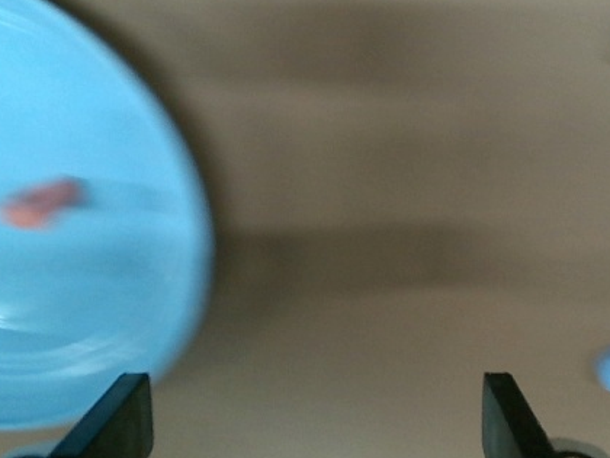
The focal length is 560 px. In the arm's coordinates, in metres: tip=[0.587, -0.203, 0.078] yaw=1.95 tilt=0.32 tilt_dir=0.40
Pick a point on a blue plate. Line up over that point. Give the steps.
Blue plate: at (16, 322)
Where the gripper would land: (328, 236)
Gap right in the image: about -0.141 m
Gap up in the image: about -0.035 m
Image right, in the arm's axes = (cos(yaw), sin(yaw)) = (cos(1.95), sin(1.95)) = (-0.370, 0.929)
Image up, in the arm's axes = (-sin(yaw), cos(yaw)) = (-0.929, -0.370)
Move = gap right * image right + gap up * image up = -0.141 * (-0.370, 0.929) + (-0.035) * (-0.929, -0.370) = (0.085, -0.118) m
Target = tip + move = (0.587, -0.203) + (0.085, -0.118) = (0.672, -0.321) m
Length of the move = sqrt(0.085^2 + (-0.118)^2) = 0.145 m
Lined up before the move (within 0.02 m)? 0.145 >= 0.02, so no
